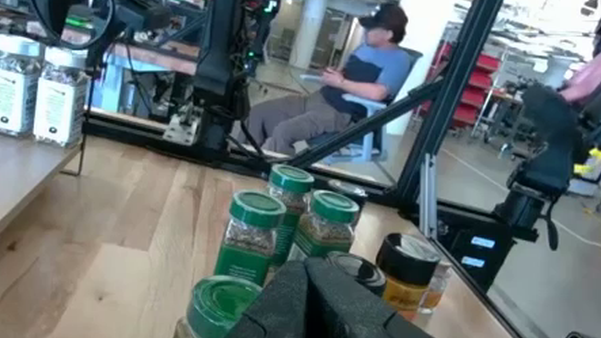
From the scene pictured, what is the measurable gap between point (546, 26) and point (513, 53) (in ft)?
1.065

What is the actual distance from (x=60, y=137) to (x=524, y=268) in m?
3.403

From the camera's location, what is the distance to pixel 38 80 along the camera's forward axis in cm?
47.2

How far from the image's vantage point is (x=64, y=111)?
48.2cm

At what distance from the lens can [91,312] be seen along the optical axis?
0.323 meters

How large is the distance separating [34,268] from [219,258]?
15.9cm

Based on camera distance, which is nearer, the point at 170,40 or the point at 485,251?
the point at 485,251

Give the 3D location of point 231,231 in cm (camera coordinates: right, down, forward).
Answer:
(-5.6, 5.0, 34.9)

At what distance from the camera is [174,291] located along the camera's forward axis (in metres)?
0.381

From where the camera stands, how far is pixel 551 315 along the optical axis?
2660 mm

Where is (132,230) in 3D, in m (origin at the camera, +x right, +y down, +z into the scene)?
(-0.183, 0.066, 0.458)

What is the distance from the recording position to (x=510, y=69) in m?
4.316

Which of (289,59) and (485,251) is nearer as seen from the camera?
(485,251)

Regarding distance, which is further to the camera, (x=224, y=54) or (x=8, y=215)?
(x=224, y=54)

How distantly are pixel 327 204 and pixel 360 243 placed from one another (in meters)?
0.244

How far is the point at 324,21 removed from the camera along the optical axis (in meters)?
4.096

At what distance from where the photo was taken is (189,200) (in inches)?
22.54
